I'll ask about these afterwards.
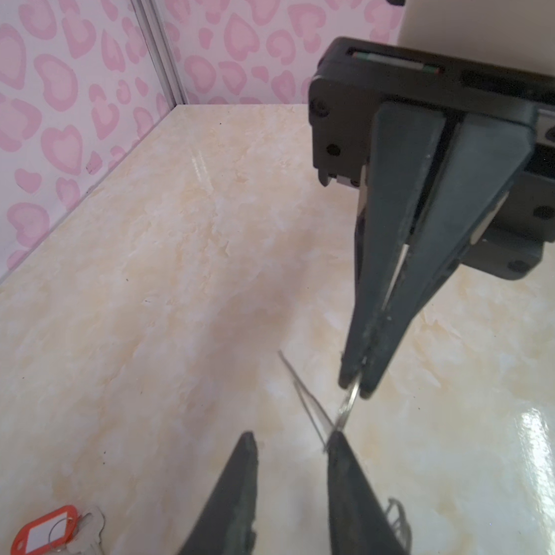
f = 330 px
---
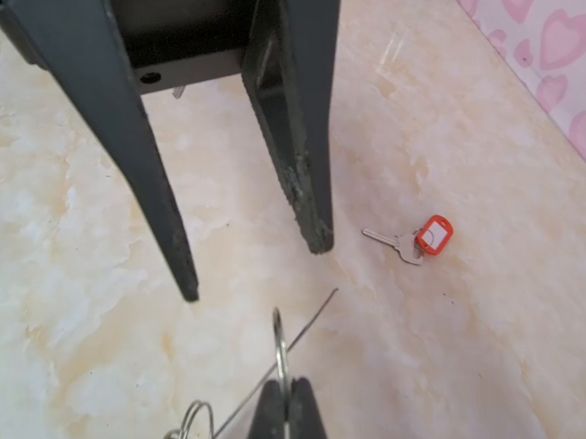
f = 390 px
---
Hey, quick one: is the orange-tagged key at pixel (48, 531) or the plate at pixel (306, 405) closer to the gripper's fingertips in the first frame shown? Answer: plate
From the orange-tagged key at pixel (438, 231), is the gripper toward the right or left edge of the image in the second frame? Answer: left
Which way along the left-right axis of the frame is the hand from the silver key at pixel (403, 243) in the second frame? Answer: left
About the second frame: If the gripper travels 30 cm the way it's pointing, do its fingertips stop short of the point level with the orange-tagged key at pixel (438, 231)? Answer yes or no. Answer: no
